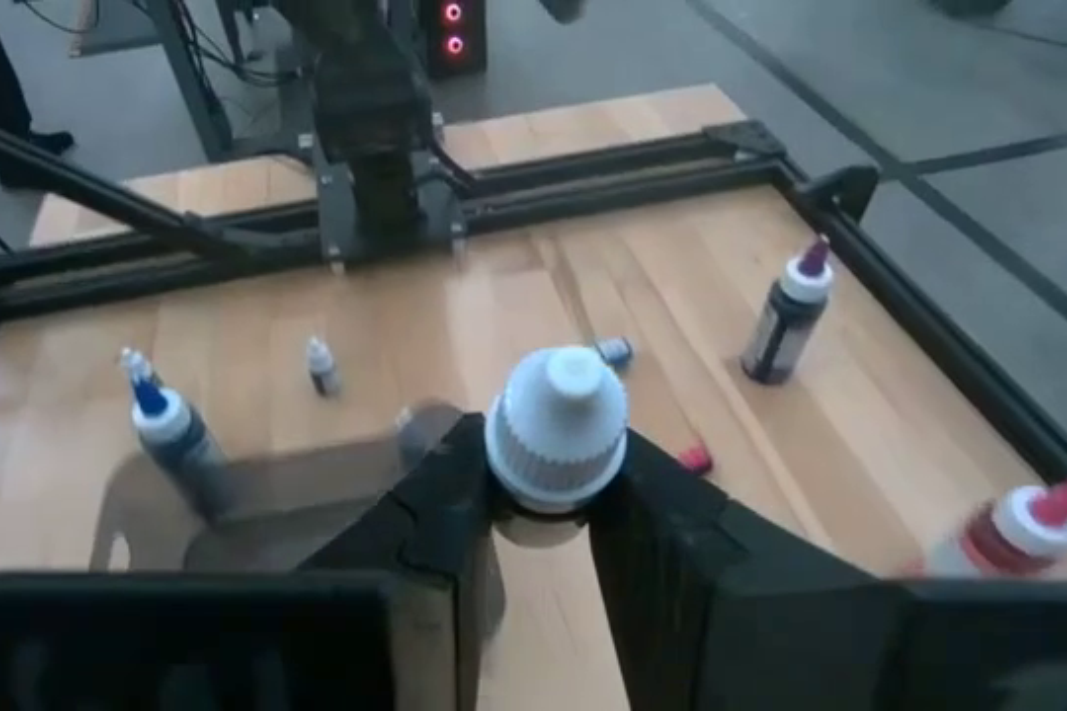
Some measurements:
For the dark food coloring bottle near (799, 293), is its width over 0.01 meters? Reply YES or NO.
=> YES.
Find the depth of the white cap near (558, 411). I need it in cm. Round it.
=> Seen from the camera, the white cap near (558, 411) lies at a depth of 7 centimeters.
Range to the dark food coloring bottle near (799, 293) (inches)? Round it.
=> Along the camera's viewing axis, the dark food coloring bottle near (799, 293) is 16 inches out.
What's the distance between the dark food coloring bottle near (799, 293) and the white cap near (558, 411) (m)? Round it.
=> The distance of the dark food coloring bottle near (799, 293) from the white cap near (558, 411) is about 0.39 meters.
